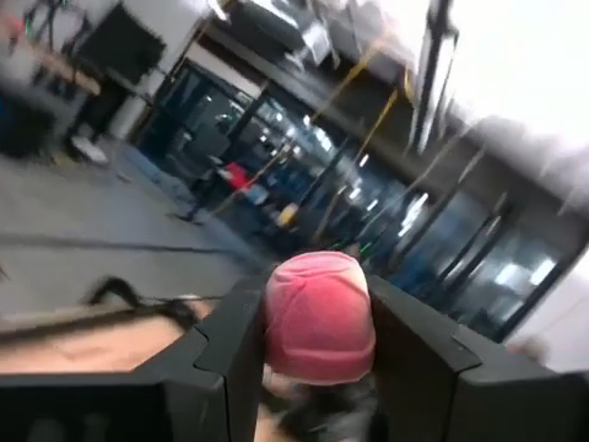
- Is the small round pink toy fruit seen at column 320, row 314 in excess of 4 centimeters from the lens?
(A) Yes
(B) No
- (A)
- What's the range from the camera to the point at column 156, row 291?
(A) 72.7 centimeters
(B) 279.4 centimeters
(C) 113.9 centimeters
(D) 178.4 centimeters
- (B)
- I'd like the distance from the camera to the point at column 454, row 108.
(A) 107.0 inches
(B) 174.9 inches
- (B)
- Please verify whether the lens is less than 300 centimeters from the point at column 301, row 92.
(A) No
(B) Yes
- (A)
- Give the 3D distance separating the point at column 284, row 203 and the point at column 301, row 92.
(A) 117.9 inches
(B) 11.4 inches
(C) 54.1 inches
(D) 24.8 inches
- (C)
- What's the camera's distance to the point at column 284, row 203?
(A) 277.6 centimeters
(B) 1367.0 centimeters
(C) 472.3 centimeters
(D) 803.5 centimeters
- (C)
